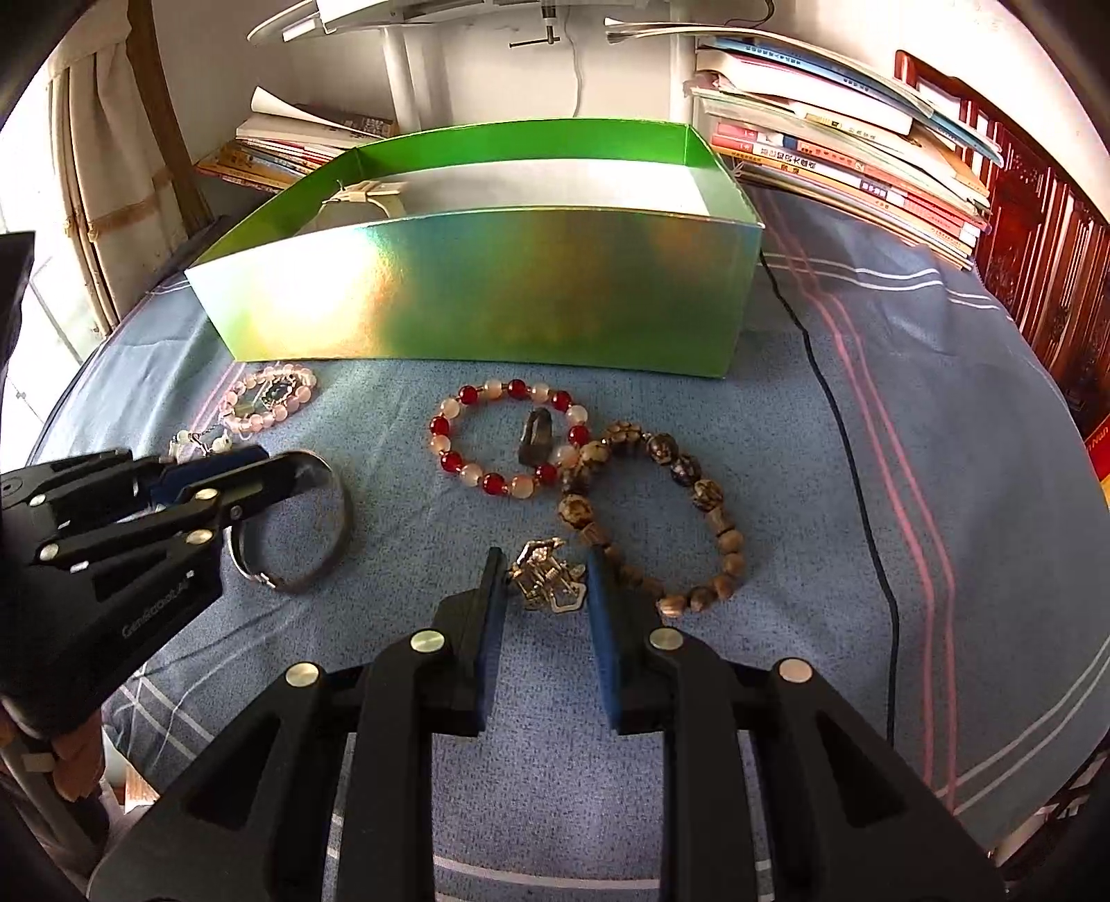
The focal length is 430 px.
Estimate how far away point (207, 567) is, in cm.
7.9
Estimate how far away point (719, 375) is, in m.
0.167
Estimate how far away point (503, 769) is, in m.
0.093
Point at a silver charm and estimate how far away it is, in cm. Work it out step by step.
Position in the image: (545, 581)
Edge pixels: (544, 540), (548, 606)
Size in the image = sqrt((548 - 544)**2 + (606 - 540)**2) = 66 px
Physical size ~ 1.9 cm
Distance = focal length * physical size / size in the image = 430 * 1.9 / 66 = 12.4 cm
